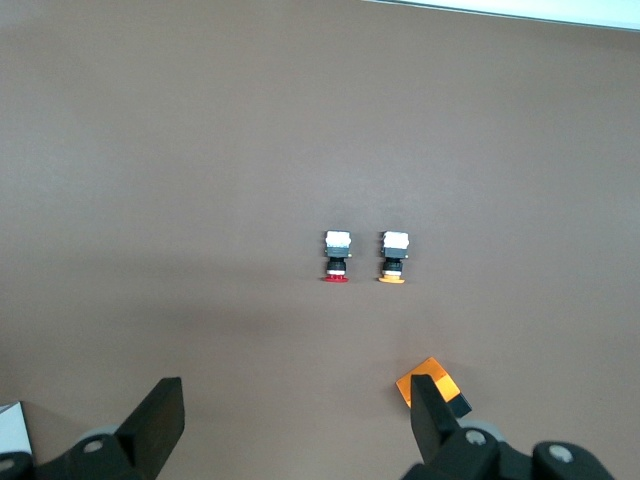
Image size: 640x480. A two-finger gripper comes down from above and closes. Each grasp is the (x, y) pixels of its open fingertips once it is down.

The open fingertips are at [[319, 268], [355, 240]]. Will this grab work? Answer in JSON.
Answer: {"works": true}

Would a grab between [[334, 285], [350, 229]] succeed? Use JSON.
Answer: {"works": true}

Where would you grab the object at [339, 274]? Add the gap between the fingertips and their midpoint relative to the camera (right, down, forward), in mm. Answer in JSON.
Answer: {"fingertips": [[318, 255], [353, 256]], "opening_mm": 53, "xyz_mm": [21, 22, 594]}

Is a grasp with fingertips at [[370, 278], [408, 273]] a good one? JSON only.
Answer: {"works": true}

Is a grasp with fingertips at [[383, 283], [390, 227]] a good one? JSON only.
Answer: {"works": true}

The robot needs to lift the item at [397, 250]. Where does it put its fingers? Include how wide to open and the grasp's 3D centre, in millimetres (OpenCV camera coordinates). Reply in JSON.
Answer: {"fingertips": [[374, 255], [409, 257]], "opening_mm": 53, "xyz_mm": [107, 23, 596]}

